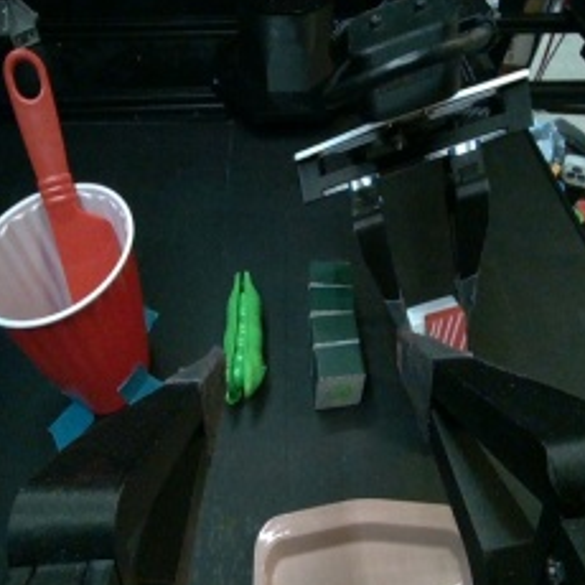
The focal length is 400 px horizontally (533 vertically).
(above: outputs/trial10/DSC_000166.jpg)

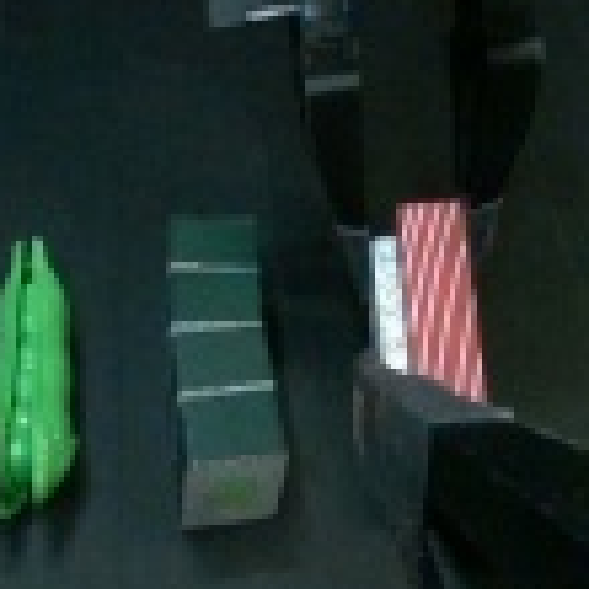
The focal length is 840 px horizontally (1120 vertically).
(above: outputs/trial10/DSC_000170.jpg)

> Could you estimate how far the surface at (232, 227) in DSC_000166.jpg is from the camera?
17 inches.
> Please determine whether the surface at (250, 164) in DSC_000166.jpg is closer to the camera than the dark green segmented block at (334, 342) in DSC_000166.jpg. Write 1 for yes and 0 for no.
0
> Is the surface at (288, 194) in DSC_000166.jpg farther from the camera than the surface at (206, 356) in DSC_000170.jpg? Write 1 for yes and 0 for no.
1
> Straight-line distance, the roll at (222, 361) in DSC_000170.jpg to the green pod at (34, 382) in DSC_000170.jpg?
3 inches.
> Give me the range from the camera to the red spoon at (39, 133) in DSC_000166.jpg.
11 inches.
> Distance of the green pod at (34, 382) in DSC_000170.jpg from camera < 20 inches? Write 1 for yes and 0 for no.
1
